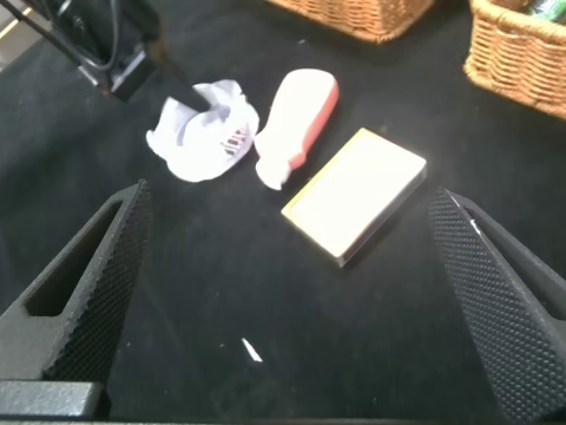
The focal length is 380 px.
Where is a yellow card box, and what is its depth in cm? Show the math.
Position in the image: (356, 188)
Edges: (310, 239), (398, 147)
Apparent size = √((398 - 310)² + (239 - 147)²) = 127 px
Physical size ≈ 9.6 cm
Depth = focal length · physical size / apparent size = 380 · 9.6 / 127 = 28.7 cm
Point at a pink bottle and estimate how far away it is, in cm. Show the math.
Position in the image: (293, 118)
Edges: (269, 115), (316, 139)
Apparent size = √((316 - 269)² + (139 - 115)²) = 53 px
Physical size ≈ 4.9 cm
Depth = focal length · physical size / apparent size = 380 · 4.9 / 53 = 35.1 cm
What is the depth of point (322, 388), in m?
0.246
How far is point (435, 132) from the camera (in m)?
0.299
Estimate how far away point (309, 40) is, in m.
0.405
